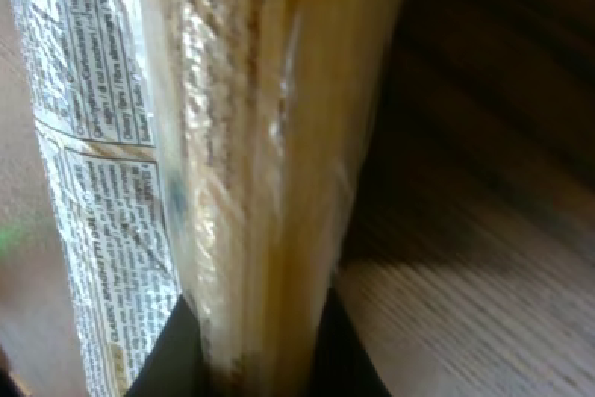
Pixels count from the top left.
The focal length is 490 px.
Lining the jaws up with the packet at <233, 92> requires a translation of 0.00 m left and 0.05 m up.
